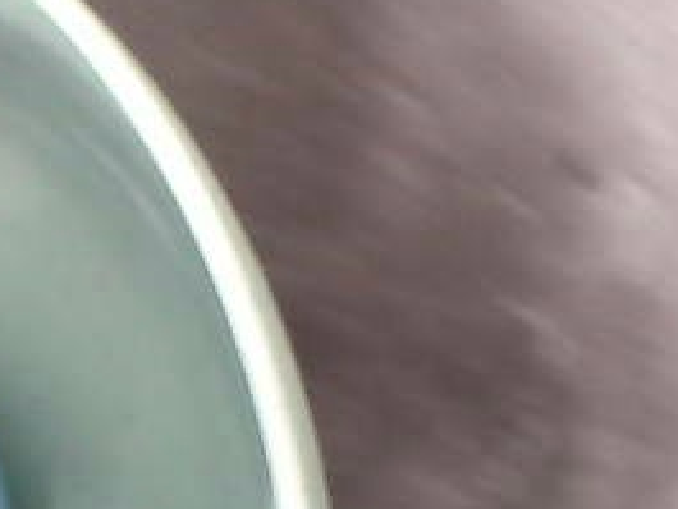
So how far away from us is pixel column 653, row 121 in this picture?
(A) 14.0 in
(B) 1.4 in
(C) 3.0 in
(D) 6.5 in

D

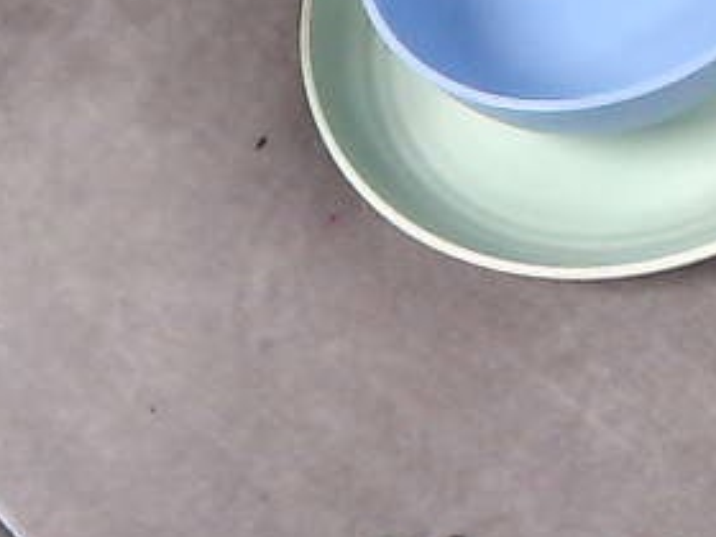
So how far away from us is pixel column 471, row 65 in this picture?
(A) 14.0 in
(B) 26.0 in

A

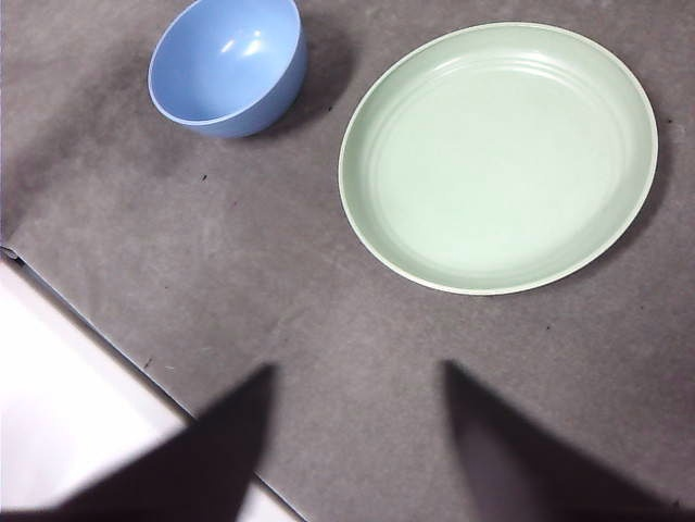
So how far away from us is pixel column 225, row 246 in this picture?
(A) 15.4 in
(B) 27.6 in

A

